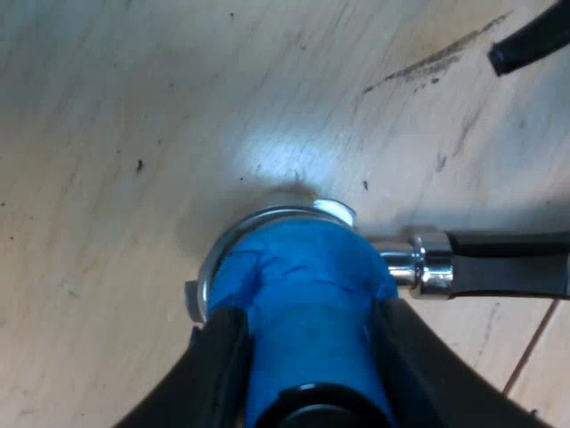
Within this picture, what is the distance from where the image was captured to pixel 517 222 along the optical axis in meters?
0.219

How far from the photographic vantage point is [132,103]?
19.4 cm

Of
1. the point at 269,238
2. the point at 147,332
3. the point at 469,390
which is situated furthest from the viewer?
the point at 147,332

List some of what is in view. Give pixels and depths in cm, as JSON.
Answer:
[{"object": "tabletop", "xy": [134, 107], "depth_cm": 19.4}]

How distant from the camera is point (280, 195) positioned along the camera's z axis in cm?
20.5

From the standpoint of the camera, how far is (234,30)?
7.62 inches

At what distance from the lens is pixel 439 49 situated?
0.203 meters

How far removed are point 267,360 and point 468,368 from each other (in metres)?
0.033

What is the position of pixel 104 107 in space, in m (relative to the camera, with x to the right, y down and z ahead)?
(-0.066, -0.043, 0.193)

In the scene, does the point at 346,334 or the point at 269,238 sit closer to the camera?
the point at 346,334

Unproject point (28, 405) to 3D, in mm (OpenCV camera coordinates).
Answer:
(-101, 68, 209)

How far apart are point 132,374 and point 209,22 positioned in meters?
0.135

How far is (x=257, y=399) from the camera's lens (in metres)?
0.087

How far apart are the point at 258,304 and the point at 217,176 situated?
93mm

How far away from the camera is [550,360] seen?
232 millimetres

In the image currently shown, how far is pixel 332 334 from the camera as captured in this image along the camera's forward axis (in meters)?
0.098

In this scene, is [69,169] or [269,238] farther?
[69,169]

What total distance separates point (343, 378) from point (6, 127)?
161 millimetres
